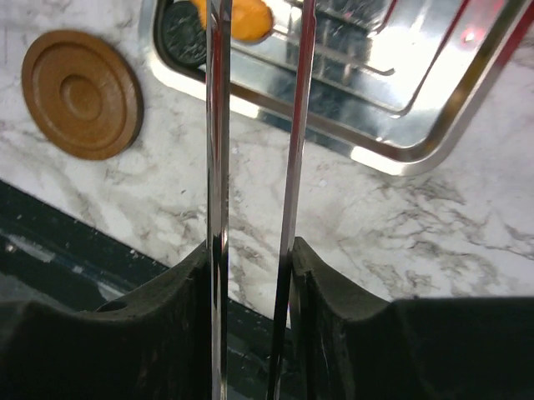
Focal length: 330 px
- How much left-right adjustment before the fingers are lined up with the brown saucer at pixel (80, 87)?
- left: 15.4 centimeters
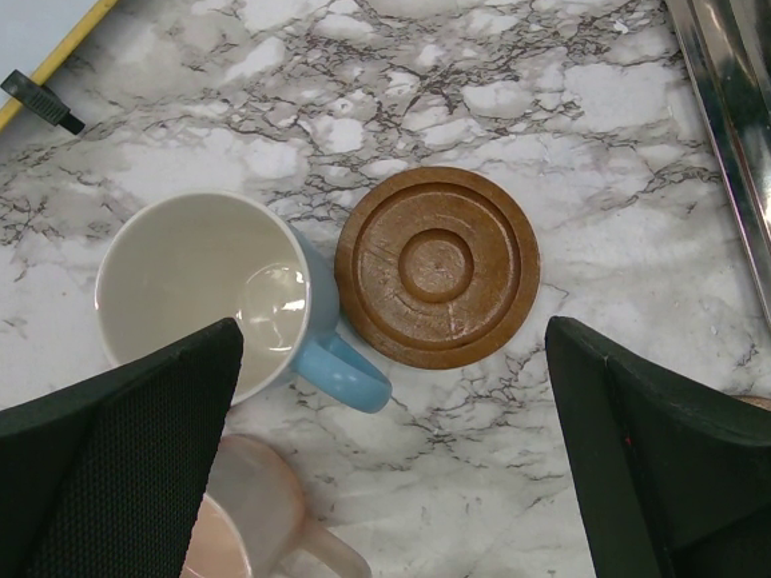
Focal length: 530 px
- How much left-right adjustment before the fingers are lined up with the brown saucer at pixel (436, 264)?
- right: 1.7 centimeters
